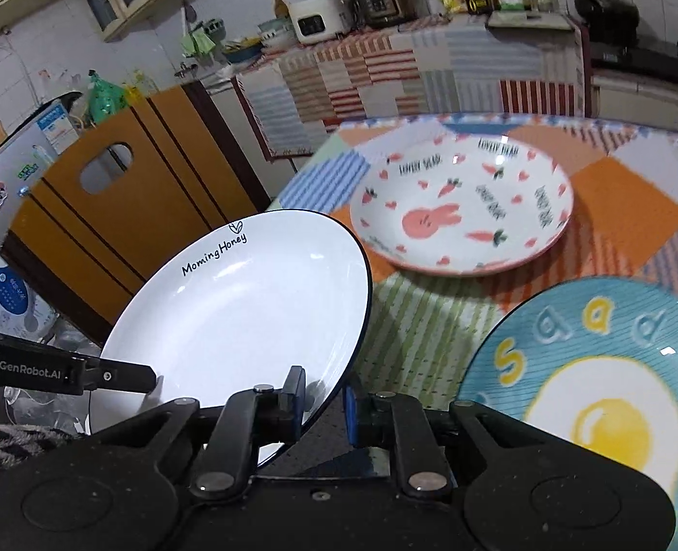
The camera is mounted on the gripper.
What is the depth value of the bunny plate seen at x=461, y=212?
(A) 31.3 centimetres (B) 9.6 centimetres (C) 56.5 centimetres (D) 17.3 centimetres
A

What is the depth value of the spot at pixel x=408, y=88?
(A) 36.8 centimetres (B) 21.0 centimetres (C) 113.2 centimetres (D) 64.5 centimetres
C

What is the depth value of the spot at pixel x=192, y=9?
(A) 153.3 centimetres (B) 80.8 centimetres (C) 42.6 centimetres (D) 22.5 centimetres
A

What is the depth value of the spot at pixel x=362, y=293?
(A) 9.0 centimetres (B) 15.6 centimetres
B

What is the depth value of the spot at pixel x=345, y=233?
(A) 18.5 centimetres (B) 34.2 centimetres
A

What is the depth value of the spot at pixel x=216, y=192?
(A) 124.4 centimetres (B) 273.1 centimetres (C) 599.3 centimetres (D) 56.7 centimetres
D

